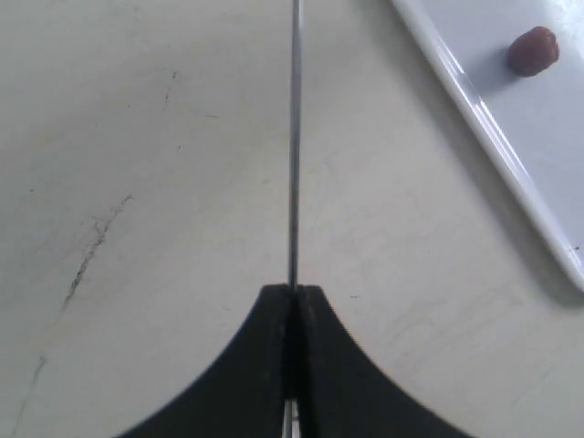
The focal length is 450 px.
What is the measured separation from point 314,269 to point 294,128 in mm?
81

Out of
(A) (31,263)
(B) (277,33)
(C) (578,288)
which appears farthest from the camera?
(C) (578,288)

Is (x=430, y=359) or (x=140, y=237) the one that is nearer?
(x=140, y=237)

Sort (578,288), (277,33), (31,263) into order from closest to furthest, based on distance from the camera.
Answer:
(31,263) < (277,33) < (578,288)

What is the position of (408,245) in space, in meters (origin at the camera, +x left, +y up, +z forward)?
(-0.069, -0.027, 0.265)

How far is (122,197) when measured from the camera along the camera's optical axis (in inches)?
9.39

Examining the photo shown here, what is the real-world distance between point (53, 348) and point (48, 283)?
3.3 cm

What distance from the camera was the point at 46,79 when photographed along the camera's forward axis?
0.23 metres

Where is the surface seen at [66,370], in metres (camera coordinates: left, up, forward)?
(0.113, -0.087, 0.230)

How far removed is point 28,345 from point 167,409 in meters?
0.20

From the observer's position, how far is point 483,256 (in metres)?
0.27

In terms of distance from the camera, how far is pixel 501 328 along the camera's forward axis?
0.27 meters

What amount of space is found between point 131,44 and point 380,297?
0.646 feet

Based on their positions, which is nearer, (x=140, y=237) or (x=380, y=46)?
(x=140, y=237)

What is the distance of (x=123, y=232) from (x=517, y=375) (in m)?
0.24

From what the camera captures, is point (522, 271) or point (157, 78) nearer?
point (157, 78)

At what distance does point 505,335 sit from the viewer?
10.76 inches

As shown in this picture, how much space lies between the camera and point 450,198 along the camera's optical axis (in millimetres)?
271

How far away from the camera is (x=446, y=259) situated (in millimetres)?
269

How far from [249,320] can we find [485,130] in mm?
222

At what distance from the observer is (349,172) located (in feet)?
0.85

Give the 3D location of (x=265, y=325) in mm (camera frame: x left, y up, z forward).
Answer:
(5, -26, 92)

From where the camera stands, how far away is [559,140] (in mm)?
282
